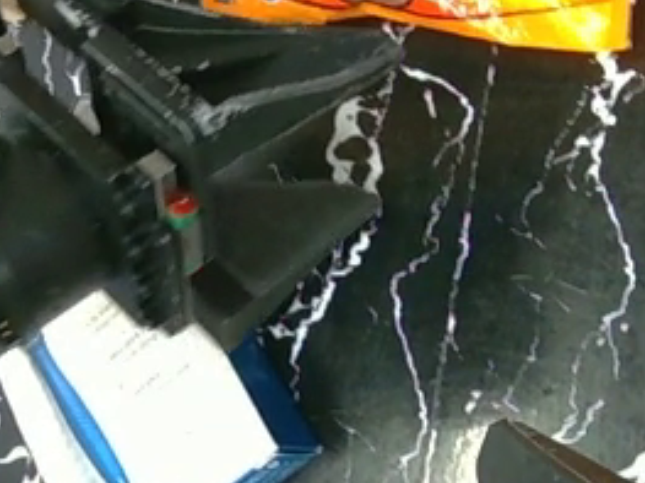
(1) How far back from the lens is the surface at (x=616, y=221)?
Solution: The camera is 13.2 inches from the surface at (x=616, y=221).
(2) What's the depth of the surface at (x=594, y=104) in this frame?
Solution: I'd say 13.7 inches.
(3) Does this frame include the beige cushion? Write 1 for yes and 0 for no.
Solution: 0
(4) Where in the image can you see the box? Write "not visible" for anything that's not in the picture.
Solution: (x=155, y=435)
